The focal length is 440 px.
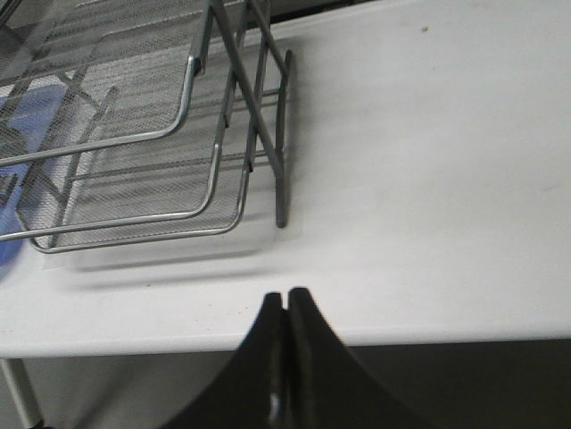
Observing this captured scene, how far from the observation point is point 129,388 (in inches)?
51.26

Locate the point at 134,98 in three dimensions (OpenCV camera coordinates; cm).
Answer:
(-12.5, -8.8, 37.1)

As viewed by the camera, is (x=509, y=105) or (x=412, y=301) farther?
(x=509, y=105)

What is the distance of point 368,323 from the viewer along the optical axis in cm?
37.1

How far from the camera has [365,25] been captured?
0.599 metres

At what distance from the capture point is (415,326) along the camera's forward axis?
1.172ft

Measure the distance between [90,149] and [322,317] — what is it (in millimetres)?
317

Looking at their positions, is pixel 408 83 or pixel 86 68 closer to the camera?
pixel 86 68

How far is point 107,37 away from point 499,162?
40.8 cm

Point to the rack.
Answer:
(133, 143)

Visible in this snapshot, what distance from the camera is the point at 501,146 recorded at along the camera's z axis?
1.403 feet

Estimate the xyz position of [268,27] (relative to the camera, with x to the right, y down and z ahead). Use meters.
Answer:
(-0.017, -0.199, 0.498)

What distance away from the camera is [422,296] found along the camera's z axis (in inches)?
14.52

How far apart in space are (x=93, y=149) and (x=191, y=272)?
162 mm

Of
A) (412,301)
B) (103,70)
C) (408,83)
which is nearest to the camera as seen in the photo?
(412,301)

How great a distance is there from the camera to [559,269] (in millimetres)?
348

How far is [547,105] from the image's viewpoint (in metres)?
0.440

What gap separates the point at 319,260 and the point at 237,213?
9.0cm
